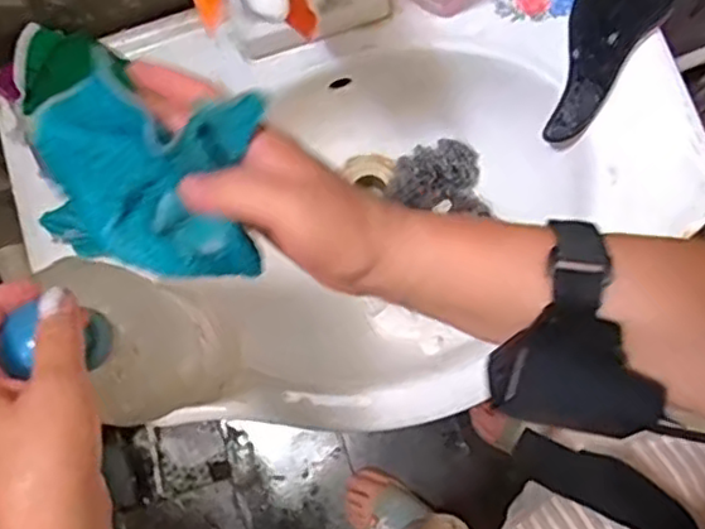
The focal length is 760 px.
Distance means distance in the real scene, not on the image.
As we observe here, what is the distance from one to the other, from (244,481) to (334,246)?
3.520 feet

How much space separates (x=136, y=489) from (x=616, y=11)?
113.5cm

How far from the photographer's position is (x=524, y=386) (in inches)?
11.91

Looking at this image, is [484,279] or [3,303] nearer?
[484,279]

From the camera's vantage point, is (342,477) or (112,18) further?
(342,477)

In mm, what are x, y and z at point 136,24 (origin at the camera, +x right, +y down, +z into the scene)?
(-198, -221, 699)

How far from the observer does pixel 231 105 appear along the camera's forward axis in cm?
32.7

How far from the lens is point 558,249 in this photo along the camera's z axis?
0.33 m

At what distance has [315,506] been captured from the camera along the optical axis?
1.29 metres

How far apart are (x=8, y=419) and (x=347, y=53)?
1.539 feet

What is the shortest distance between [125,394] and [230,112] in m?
0.20

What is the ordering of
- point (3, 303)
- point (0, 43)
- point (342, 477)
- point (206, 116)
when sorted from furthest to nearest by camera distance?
point (342, 477)
point (0, 43)
point (3, 303)
point (206, 116)

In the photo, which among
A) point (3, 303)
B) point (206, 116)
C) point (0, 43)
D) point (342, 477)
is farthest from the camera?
point (342, 477)

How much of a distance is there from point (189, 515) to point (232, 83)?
86.5 cm

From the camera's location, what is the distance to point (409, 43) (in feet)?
2.24

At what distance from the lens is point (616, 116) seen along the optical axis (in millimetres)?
655

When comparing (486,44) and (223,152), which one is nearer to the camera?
(223,152)

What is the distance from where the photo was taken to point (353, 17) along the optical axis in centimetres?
66.4

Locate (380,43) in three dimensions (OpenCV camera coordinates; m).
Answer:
(0.026, -0.203, 0.685)

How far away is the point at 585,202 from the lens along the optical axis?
0.67 metres

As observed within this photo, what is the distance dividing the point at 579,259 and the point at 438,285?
0.06 meters

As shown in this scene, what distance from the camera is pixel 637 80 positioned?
65.8cm

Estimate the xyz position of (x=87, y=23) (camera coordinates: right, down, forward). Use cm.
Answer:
(-23.5, -21.5, 67.8)
